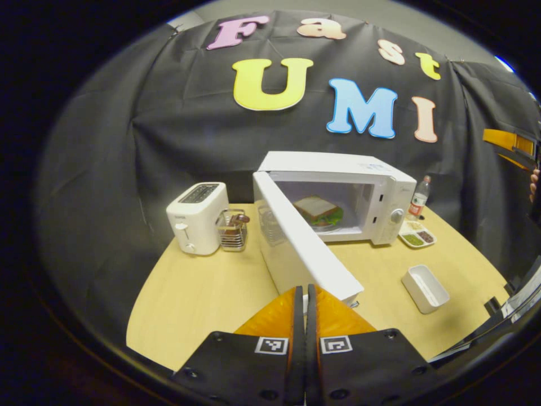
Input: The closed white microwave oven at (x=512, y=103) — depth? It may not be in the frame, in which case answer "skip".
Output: skip
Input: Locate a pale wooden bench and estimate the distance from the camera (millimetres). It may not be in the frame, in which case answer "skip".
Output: (x=206, y=293), 397 millimeters
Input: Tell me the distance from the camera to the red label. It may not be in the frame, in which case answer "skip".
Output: 602 millimeters
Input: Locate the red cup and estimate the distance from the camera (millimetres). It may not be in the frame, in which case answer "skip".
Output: skip
